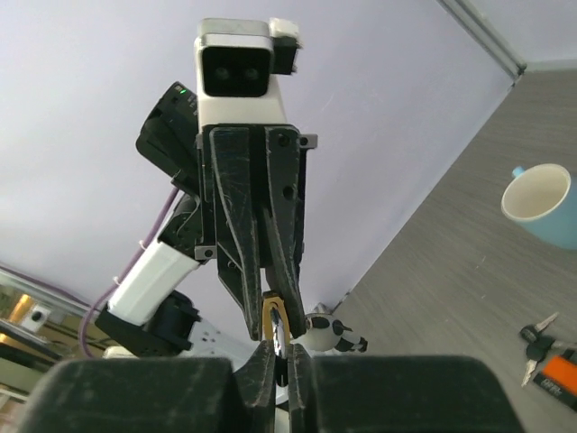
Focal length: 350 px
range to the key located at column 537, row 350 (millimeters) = 401
